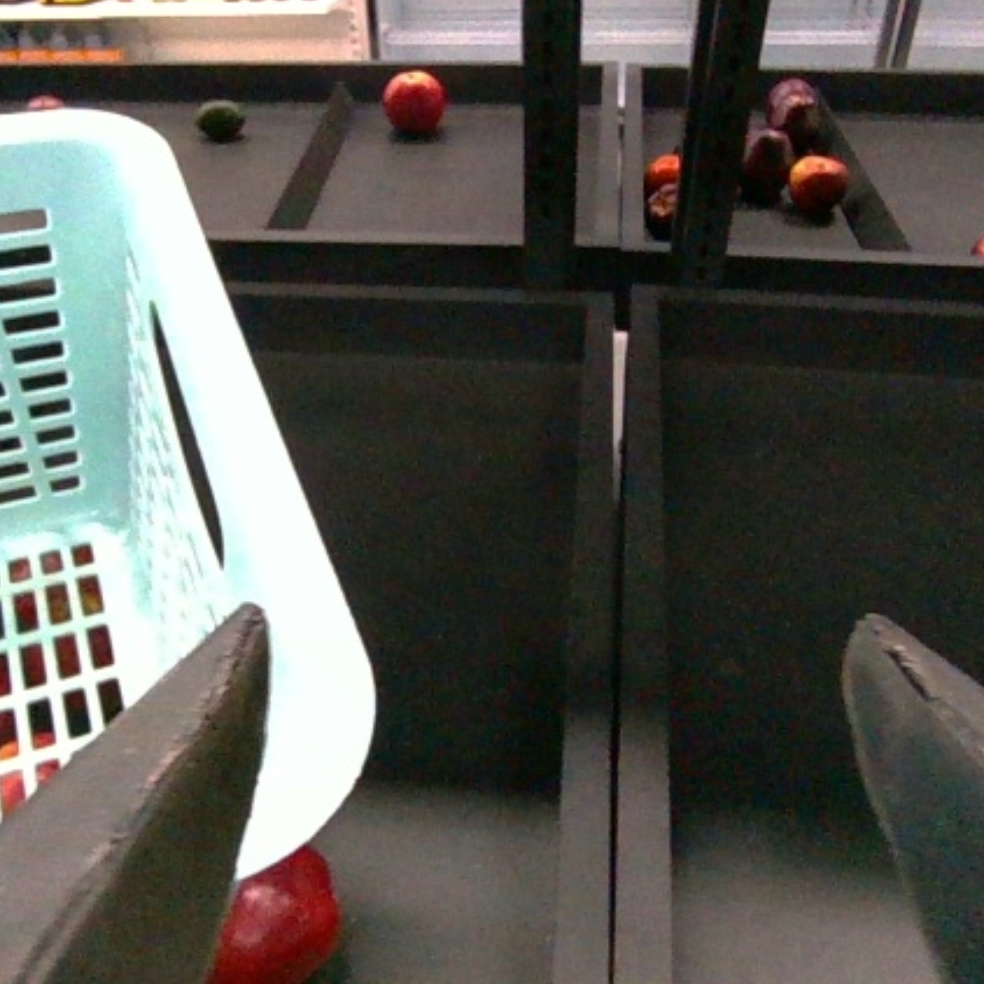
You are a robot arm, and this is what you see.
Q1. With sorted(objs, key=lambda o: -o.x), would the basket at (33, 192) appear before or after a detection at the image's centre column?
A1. After

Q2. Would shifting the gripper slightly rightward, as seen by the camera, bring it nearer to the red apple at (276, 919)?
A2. No

